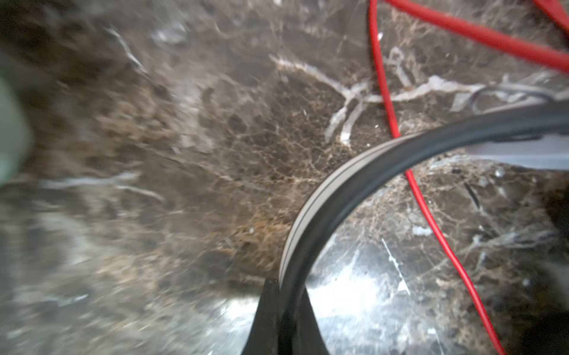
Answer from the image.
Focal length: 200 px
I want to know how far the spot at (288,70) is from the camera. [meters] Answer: 0.103m.
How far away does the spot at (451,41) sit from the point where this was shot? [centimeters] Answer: 10.5cm.
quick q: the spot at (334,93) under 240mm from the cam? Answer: Yes.
